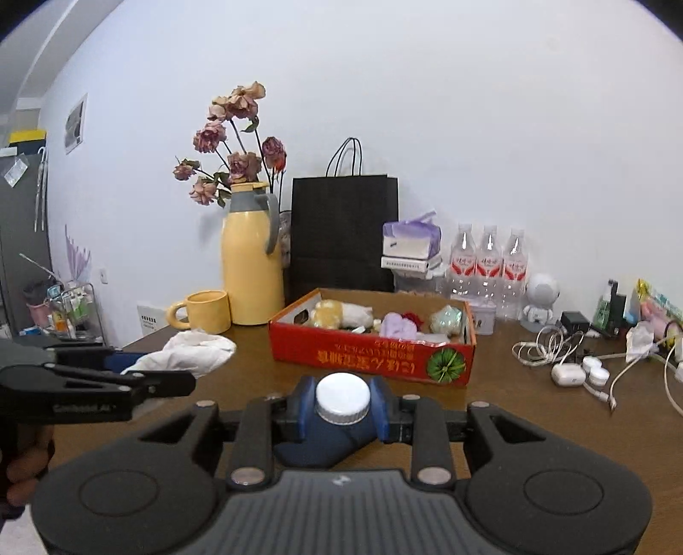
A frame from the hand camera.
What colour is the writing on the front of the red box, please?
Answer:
Yellow
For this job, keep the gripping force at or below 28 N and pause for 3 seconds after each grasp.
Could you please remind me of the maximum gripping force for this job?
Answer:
The maximum gripping force is 28 N.
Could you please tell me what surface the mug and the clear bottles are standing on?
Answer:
A brown tabletop
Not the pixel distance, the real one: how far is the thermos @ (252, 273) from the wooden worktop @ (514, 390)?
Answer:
I'd say 534 millimetres.
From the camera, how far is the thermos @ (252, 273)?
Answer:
Roughly 639 millimetres.
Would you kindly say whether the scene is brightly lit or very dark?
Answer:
Brightly lit
